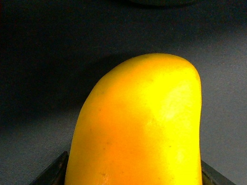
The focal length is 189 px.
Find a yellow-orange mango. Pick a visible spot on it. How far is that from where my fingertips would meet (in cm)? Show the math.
Where the fingertips would meet: pixel (122, 156), depth ≈ 10.0 cm
Yellow-orange mango: pixel (140, 149), depth ≈ 6.7 cm
Ahead = object depth - fingertip depth = 6.7 - 10.0 = -3.3 cm
Right of the fingertips ≈ 0.4 cm
Down from the fingertips ≈ -1.0 cm
Straight-line distance = √(ahead² + right² + down²) = √((-3.3)² + 0.4² + (-1.0)²) = 3.5 cm
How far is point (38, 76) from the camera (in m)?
0.116
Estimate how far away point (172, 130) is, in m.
0.069
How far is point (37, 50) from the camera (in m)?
0.117
